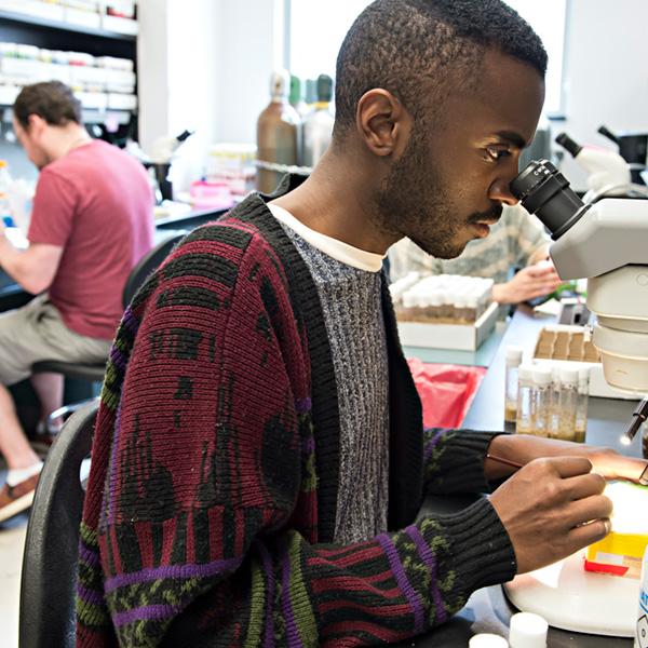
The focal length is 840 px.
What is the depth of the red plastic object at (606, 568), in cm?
85.4
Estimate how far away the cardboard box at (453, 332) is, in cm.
203.9
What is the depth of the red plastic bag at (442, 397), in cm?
172.0
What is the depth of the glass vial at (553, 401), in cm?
128.8
